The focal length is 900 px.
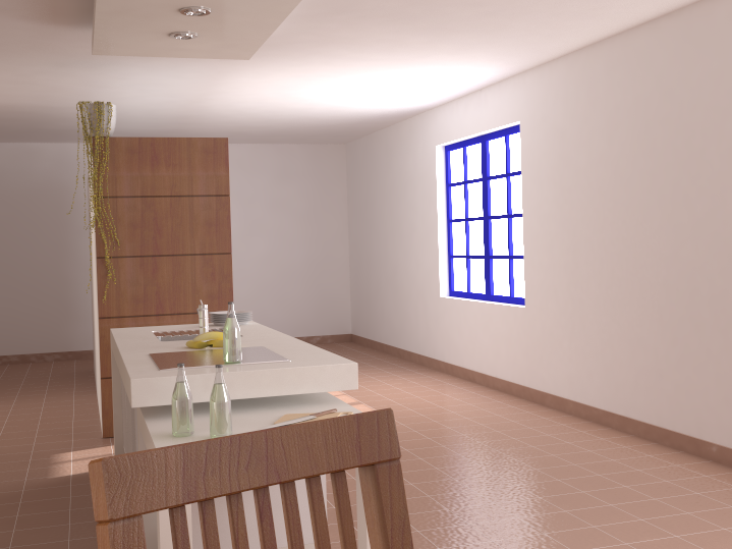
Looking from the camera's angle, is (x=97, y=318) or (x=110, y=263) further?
(x=97, y=318)

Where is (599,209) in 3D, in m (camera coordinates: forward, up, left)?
(5.90, 0.43, -1.53)

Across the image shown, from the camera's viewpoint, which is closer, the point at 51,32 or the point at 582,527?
the point at 582,527

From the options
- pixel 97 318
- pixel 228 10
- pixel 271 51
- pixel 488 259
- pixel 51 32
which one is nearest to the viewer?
pixel 228 10

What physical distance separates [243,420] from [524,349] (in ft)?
13.7

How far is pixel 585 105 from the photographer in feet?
19.7

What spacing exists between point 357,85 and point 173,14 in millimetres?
2994

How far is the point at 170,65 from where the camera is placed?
6157 mm

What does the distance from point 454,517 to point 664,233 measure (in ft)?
7.31

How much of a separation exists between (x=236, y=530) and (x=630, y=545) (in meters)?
3.11

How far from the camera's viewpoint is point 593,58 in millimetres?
5886

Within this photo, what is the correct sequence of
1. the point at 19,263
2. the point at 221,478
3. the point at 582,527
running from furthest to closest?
1. the point at 19,263
2. the point at 582,527
3. the point at 221,478

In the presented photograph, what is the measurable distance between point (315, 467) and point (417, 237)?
8.18 metres

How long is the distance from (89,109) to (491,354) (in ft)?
12.3

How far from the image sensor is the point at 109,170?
599cm

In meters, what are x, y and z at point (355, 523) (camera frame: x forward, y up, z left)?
(4.04, -1.10, 0.05)

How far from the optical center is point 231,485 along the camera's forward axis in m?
0.88

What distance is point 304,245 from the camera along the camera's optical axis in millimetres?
11250

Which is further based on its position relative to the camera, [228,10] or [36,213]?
[36,213]

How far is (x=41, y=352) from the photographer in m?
10.3

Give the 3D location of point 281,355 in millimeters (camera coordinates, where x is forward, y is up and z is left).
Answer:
(3626, -326, 339)

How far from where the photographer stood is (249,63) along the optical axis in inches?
243

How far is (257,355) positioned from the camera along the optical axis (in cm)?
364
